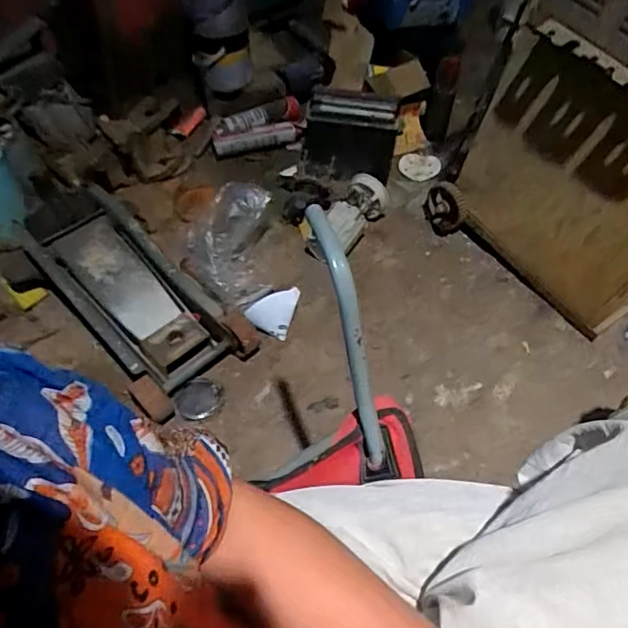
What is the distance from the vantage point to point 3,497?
0.224 m

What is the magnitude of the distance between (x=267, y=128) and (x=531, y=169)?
2.428ft

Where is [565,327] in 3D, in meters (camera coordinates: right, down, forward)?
(0.558, 0.029, 1.152)

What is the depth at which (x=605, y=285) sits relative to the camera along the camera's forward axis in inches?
41.27

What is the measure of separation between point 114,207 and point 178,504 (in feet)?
3.256

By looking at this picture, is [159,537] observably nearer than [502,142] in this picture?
Yes

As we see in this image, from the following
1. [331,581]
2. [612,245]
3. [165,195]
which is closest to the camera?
[331,581]

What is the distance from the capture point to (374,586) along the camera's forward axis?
1.149 ft

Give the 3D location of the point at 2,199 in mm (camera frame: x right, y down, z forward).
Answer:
(-689, -253, 1150)

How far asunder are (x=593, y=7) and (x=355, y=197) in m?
0.618

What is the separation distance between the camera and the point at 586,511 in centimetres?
35.7

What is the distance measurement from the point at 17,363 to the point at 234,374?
0.799m

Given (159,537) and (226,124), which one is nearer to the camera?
(159,537)

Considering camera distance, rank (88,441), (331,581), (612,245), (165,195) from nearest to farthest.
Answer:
(88,441) → (331,581) → (612,245) → (165,195)

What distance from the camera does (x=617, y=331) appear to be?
45.77 inches

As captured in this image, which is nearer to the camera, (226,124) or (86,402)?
(86,402)

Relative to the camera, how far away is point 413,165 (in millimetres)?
1470

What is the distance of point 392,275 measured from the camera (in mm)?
1230

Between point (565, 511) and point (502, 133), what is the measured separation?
0.911 metres

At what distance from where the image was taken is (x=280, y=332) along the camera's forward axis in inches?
43.98

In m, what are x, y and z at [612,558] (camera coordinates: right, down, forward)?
(0.190, 0.155, 0.330)

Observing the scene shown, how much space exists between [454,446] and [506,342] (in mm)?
268

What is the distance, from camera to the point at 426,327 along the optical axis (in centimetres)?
115.1
